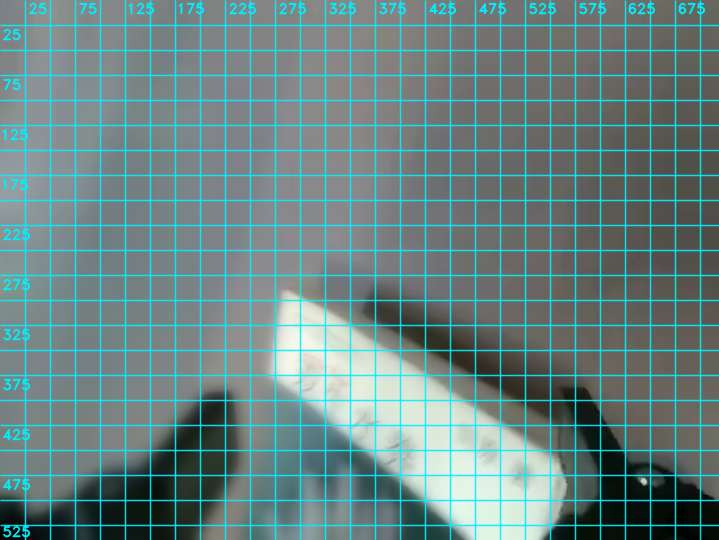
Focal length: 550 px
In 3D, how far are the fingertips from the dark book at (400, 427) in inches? 3.3
